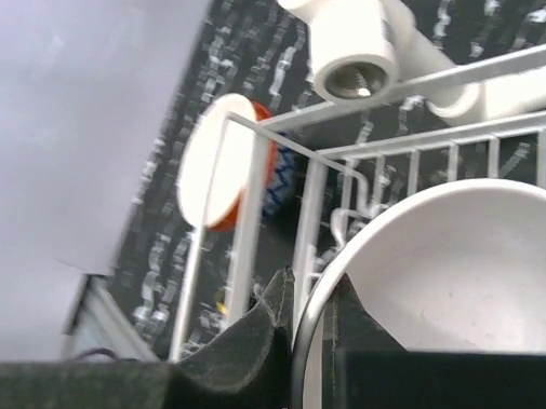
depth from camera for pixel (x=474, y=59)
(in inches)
approximately 12.8 inches

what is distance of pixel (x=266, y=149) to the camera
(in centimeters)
approximately 30.8 centimeters

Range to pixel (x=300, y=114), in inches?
approximately 11.0 inches

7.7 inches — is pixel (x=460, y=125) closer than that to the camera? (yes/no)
no

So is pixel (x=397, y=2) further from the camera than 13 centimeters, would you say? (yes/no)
yes

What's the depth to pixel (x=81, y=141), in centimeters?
approximately 64.1 centimeters

